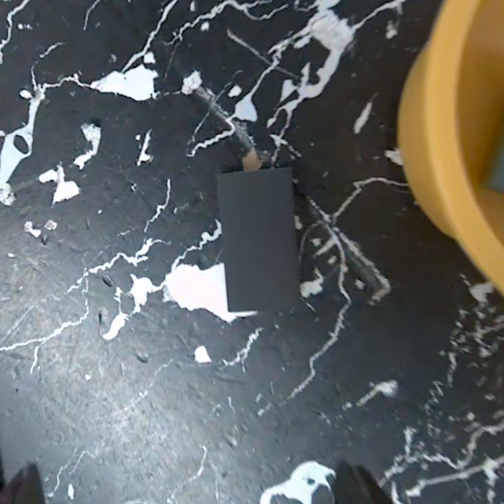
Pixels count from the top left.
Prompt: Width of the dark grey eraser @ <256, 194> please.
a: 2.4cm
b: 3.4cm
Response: a: 2.4cm

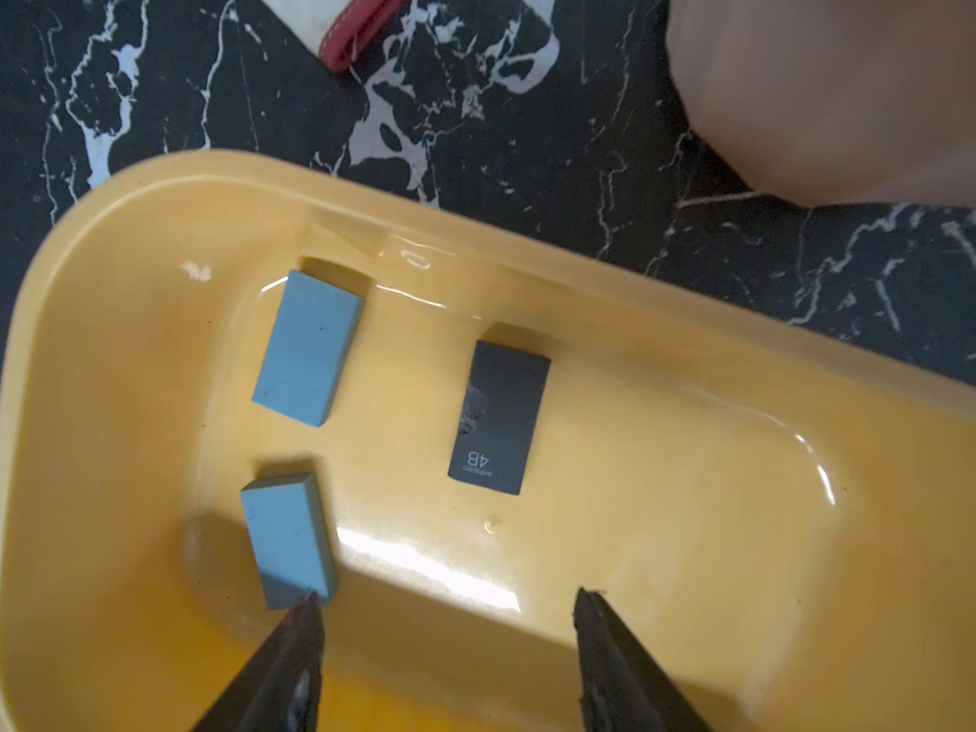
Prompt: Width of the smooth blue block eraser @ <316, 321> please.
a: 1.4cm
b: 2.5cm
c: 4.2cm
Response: b: 2.5cm

